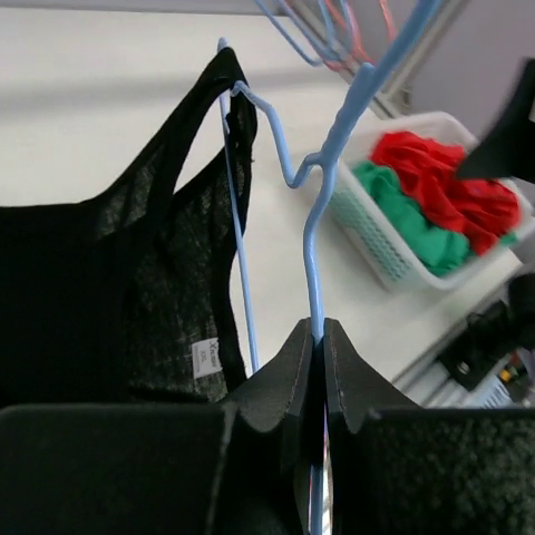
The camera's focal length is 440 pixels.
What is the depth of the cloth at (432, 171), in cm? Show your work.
True size ≈ 22.5 cm
Edges: (388, 133), (504, 235)
Size in the image = sqrt((504 - 388)^2 + (235 - 133)^2) = 154 px
Distance from the camera = focal length * true size / size in the image = 440 * 22.5 / 154 = 64.3 cm
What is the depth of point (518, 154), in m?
0.386
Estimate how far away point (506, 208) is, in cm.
59.3
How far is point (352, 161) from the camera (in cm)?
63.3
